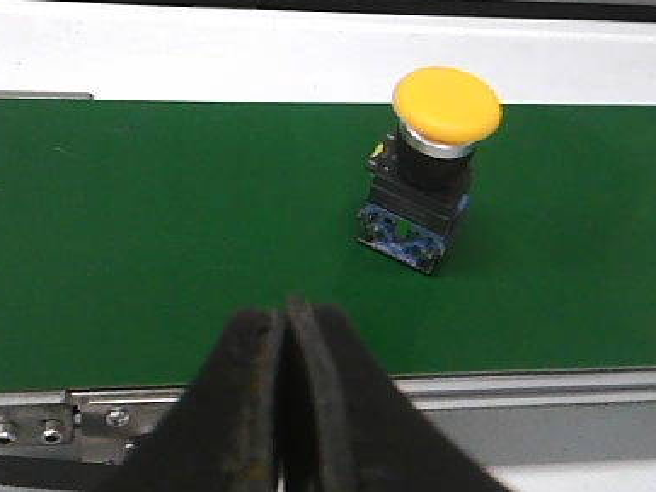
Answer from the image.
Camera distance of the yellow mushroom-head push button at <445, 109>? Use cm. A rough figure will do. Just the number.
30
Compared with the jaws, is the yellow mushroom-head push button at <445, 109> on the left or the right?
right
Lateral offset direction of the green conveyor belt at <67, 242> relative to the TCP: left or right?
left
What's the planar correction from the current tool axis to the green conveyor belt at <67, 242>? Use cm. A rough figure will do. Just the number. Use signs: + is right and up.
-8, -7
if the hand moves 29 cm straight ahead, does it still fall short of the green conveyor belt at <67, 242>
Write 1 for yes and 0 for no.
0
